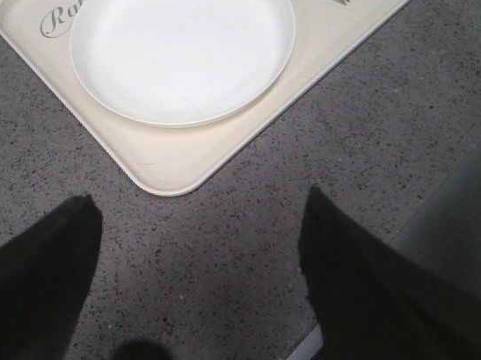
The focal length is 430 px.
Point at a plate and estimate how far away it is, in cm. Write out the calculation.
Position in the image: (183, 37)
Endpoints: (72, 60), (294, 16)
Size in the image = √((294 − 72)² + (60 − 16)²) = 226 px
Physical size ≈ 18.3 cm
Distance = focal length × physical size / size in the image = 430 × 18.3 / 226 = 34.8 cm
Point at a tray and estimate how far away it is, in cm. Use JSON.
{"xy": [167, 162], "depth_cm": 31.6}
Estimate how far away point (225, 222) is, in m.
0.290
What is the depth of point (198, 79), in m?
0.346
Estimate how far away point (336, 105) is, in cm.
32.6
